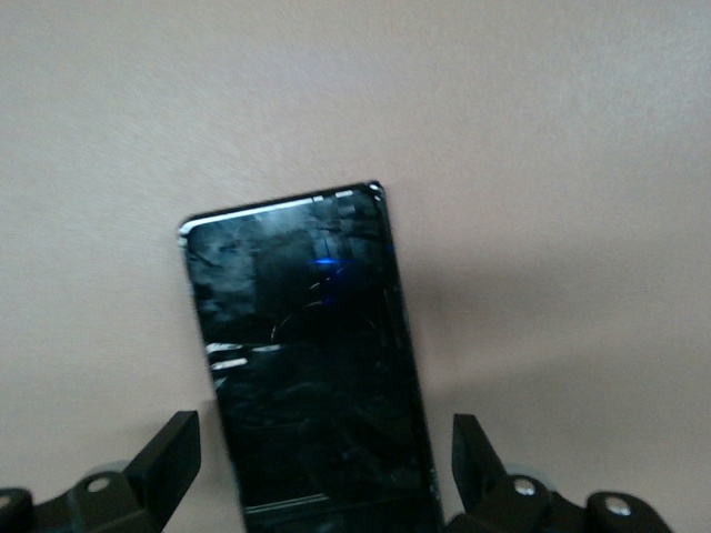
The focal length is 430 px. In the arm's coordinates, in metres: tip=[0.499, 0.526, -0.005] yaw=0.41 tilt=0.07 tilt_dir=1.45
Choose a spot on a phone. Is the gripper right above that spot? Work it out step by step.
Phone: pixel (311, 366)
Going straight down, the gripper lands at: (330, 424)
Gap right in the image: about -0.006 m
Gap up in the image: about 0.026 m
Image right, in the arm's axes = (cos(yaw), sin(yaw)) = (cos(0.41), sin(0.41)) = (0.917, 0.399)
Image up, in the arm's axes = (-sin(yaw), cos(yaw)) = (-0.399, 0.917)
Move = gap right * image right + gap up * image up = -0.006 * (0.917, 0.399) + 0.026 * (-0.399, 0.917) = (-0.016, 0.021) m
New position = tip + move = (0.499, 0.526) + (-0.016, 0.021) = (0.483, 0.547) m
Length of the move = sqrt((-0.016)^2 + 0.021^2) = 0.026 m
Lined up (within 0.02 m)? 0.026 >= 0.02, so no
